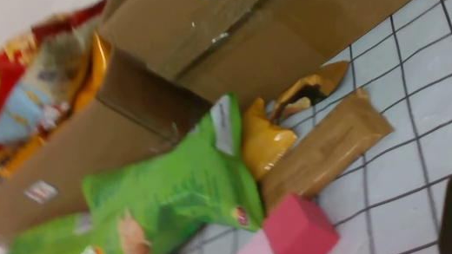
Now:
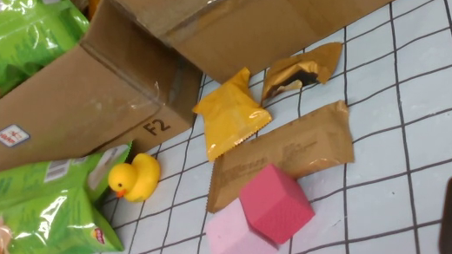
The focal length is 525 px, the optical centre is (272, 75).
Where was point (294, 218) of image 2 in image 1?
[321, 244]
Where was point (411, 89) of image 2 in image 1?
[421, 101]
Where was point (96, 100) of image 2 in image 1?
[119, 149]
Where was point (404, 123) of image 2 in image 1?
[418, 136]
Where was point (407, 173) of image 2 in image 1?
[426, 187]
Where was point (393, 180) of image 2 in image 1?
[413, 195]
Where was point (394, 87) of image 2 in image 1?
[404, 100]
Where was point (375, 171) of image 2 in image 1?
[395, 187]
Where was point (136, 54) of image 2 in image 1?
[151, 99]
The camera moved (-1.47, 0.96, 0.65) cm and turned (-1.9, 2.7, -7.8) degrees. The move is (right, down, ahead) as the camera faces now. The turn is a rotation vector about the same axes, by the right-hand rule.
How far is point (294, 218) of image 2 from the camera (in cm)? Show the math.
In image 1: (321, 244)
Lens distortion: small
With the camera's turn undone = (321, 244) rotated by (1.9, -2.7, 7.8) degrees = (274, 228)
Shift in x = 274 - 294 = -20 px
Pixels from centre = 274 - 272 = 2 px
Depth = (focal length * move right - pixels from centre * move ahead) / shift = (525 * (-1.47) - 2 * 0.65) / (-20) = (-771.75 - 1.3) / (-20) = -773.05 / (-20) = 38.7 cm
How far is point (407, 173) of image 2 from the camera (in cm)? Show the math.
In image 1: (426, 187)
Lens distortion: small
With the camera's turn undone = (426, 187) rotated by (1.9, -2.7, 7.8) degrees = (384, 186)
Shift in x = 384 - 407 = -23 px
Pixels from centre = 384 - 272 = 112 px
Depth = (focal length * move right - pixels from centre * move ahead) / shift = (525 * (-1.47) - 112 * 0.65) / (-23) = (-771.75 - 72.8) / (-23) = -844.55 / (-23) = 36.7 cm
